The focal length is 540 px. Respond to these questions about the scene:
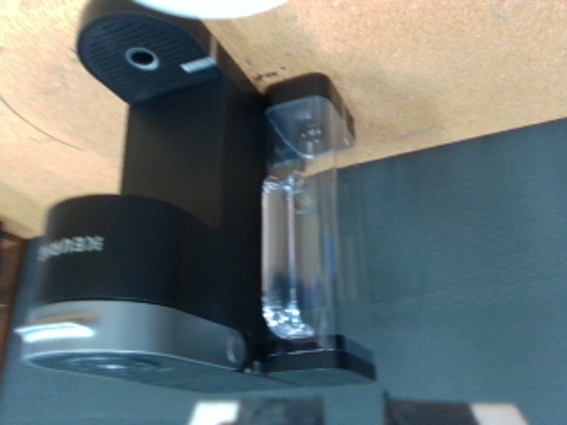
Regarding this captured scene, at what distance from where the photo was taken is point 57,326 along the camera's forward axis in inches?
13.71

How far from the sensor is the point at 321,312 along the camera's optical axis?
0.47m

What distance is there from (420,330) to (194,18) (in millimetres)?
424

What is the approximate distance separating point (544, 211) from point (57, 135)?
598 mm

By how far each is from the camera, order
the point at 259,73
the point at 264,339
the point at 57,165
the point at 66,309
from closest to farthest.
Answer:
1. the point at 66,309
2. the point at 264,339
3. the point at 259,73
4. the point at 57,165

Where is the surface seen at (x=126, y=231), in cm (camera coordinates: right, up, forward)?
(-11.7, -1.4, 38.4)

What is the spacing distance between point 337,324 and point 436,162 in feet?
1.07

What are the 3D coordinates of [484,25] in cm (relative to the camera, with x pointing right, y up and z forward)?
(18.1, 17.6, 51.6)

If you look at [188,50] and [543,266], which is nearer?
[188,50]

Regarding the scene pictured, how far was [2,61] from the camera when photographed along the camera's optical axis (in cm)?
55.5

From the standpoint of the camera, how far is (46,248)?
391mm

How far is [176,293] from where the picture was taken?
393 millimetres

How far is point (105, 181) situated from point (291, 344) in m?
0.46

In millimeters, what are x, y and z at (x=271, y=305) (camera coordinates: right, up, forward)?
(-17, -79, 453)

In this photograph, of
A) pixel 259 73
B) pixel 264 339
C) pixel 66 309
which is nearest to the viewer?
pixel 66 309

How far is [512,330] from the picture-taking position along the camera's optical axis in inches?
23.74

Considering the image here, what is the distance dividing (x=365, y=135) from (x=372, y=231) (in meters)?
0.13

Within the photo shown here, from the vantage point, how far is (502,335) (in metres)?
0.60

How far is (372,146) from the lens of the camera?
71.5 centimetres

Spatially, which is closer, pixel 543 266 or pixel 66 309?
pixel 66 309

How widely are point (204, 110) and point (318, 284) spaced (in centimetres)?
20.0

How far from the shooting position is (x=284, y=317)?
1.482 ft

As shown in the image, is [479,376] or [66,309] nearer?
[66,309]
